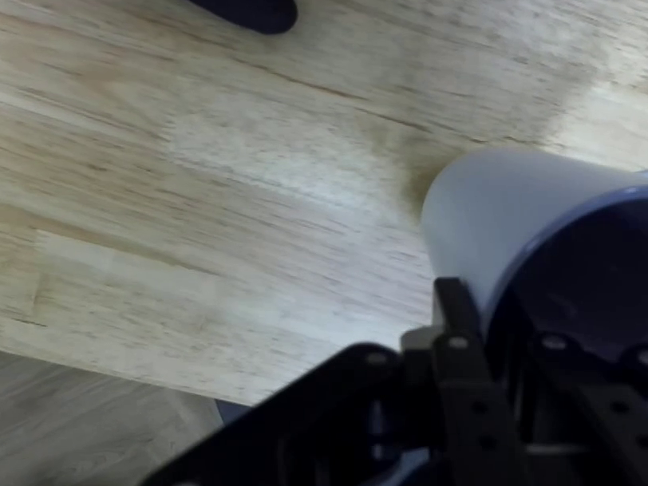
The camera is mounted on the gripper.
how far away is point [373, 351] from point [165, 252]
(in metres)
About 0.205 m, straight-line.
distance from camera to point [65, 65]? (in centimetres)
Maybe 27.9 cm.
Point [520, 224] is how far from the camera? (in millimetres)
153 mm from the camera.
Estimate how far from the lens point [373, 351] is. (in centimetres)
About 12.1 cm from the camera.
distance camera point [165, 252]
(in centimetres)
Roughly 30.4 cm.
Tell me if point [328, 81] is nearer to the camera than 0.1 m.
no
